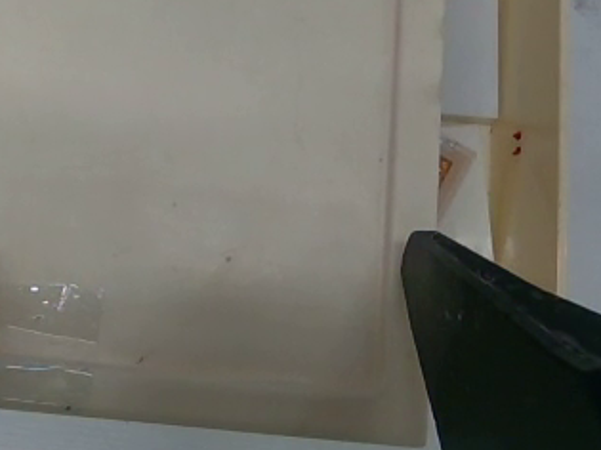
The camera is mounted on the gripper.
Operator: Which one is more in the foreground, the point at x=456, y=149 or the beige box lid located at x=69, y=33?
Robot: I'd say the beige box lid located at x=69, y=33.
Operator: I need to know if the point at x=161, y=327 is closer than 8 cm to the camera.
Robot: no
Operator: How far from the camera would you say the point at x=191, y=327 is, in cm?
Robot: The depth is 15.2 cm.
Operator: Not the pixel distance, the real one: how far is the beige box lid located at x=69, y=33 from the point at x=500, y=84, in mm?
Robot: Around 296 mm, point to point.
